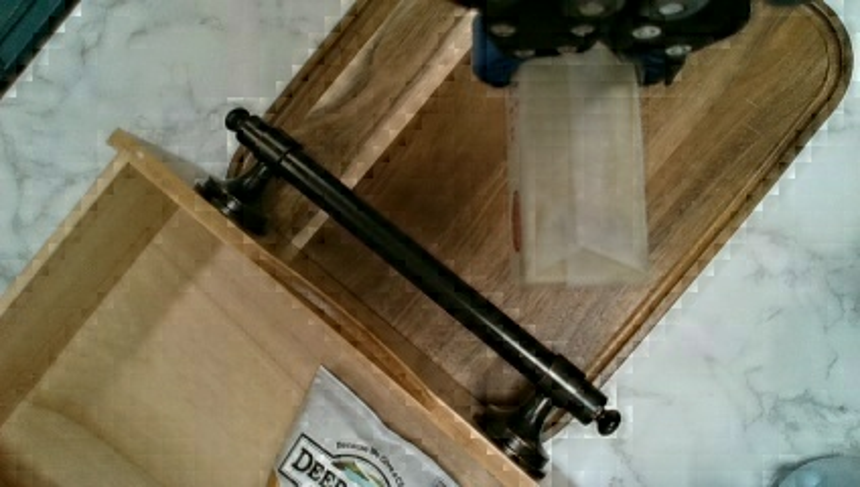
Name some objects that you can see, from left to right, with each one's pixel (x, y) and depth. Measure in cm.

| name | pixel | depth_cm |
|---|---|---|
| wooden drawer | [149, 339] | 46.4 |
| white snack bag | [337, 441] | 42.0 |
| wooden cutting board | [392, 104] | 46.5 |

